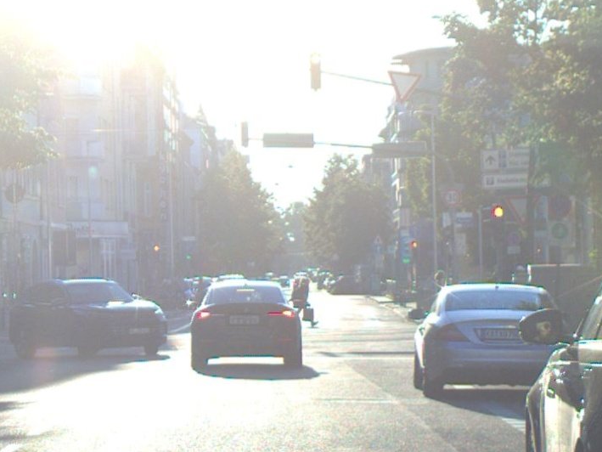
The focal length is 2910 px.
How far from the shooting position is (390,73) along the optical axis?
212ft

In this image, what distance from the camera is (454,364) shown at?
118 ft

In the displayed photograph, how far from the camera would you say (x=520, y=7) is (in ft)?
195

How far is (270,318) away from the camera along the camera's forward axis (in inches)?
1885

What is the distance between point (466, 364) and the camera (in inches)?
1394
